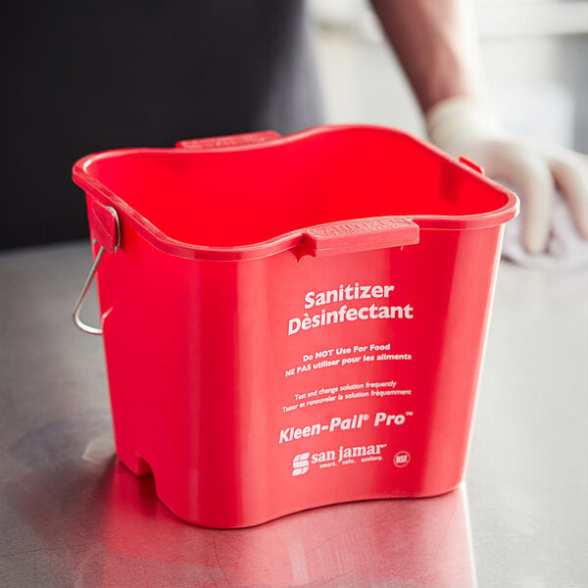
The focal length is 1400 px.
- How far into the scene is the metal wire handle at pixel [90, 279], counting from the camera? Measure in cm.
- 78.0 centimeters
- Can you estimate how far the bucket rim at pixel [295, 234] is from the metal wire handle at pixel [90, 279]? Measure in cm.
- 14.7 centimeters
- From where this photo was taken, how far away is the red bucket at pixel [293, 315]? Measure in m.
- 0.715 meters
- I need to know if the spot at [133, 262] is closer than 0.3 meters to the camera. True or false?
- false
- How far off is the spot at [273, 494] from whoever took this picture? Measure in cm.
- 76.5 centimeters
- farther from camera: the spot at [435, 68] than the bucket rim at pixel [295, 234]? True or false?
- true
